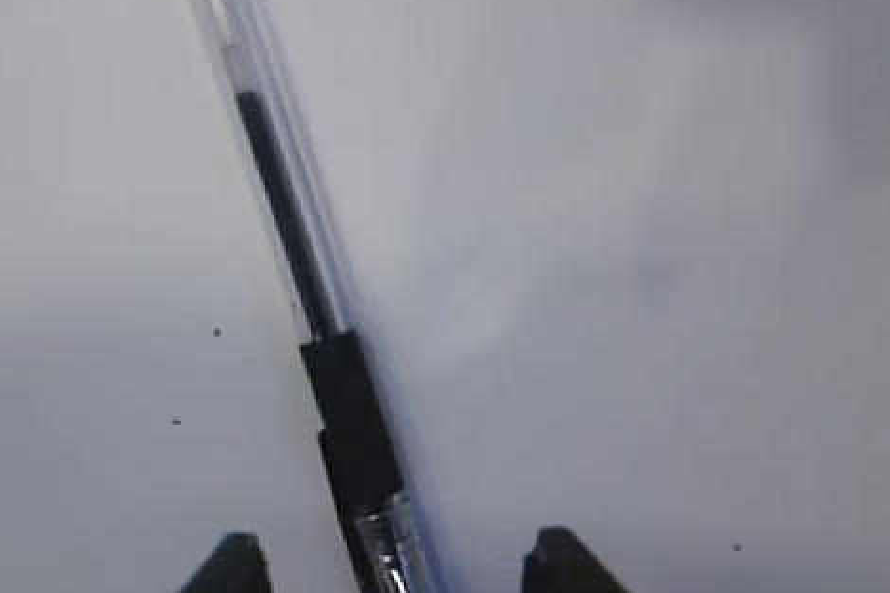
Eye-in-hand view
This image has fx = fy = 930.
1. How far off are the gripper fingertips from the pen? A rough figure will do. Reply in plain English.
Something like 4 cm.
